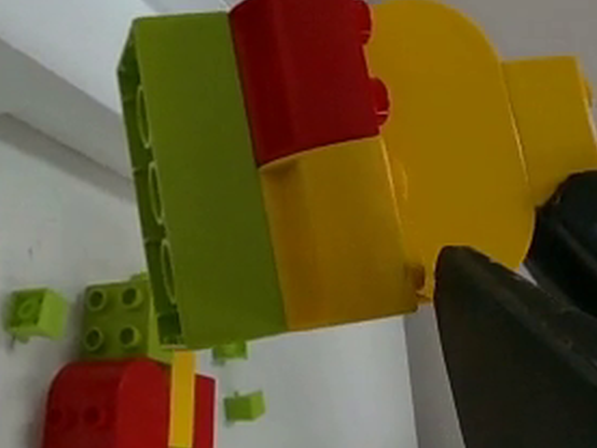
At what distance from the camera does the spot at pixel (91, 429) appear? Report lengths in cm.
Approximately 30.3 centimeters.
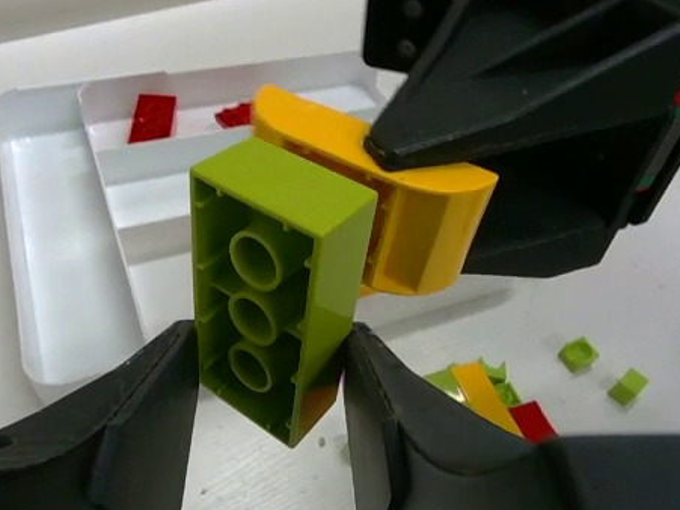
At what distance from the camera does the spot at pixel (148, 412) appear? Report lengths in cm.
Approximately 9.9 centimeters.
